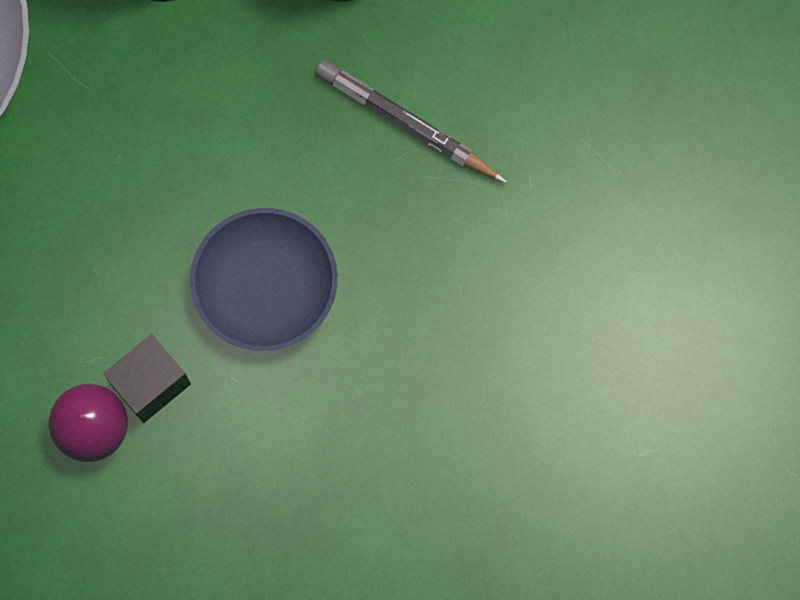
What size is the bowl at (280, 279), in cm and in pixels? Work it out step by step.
Real size: about 8.2 cm
Endpoints: (190, 279), (337, 279)
Apparent size = 337 - 190 = 147 px
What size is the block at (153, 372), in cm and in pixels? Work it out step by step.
Real size: about 3.4 cm
Endpoints: (123, 398), (171, 358)
Apparent size = sqrt((171 - 123)^2 + (398 - 358)^2) = 62 px
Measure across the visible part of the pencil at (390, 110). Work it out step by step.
Real size: about 12.7 cm
Endpoints: (318, 66), (505, 181)
Apparent size = sqrt((505 - 318)^2 + (181 - 66)^2) = 220 px
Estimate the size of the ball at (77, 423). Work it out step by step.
Real size: about 4.2 cm
Endpoints: (49, 423), (127, 423)
Apparent size = 127 - 49 = 78 px
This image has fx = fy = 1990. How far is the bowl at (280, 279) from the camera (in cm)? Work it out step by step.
Depth = focal length * real size / apparent size = 1990 * 8.2 / 147 = 111.0 cm
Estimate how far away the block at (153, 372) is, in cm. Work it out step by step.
Depth = focal length * real size / apparent size = 1990 * 3.4 / 62 = 109.1 cm
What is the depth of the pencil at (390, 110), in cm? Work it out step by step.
Depth = focal length * real size / apparent size = 1990 * 12.7 / 220 = 114.9 cm
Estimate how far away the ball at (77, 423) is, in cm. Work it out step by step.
Depth = focal length * real size / apparent size = 1990 * 4.2 / 78 = 107.2 cm
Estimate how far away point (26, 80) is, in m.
1.153
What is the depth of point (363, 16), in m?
1.163
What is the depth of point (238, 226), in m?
1.119
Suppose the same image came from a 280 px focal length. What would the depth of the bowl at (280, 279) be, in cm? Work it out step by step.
Depth = focal length * real size / apparent size = 280 * 8.2 / 147 = 15.6 cm
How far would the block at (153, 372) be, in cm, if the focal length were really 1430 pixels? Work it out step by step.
Depth = focal length * real size / apparent size = 1430 * 3.4 / 62 = 78.4 cm
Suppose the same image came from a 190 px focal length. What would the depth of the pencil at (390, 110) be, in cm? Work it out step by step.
Depth = focal length * real size / apparent size = 190 * 12.7 / 220 = 11.0 cm
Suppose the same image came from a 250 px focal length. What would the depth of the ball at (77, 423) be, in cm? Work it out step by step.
Depth = focal length * real size / apparent size = 250 * 4.2 / 78 = 13.5 cm
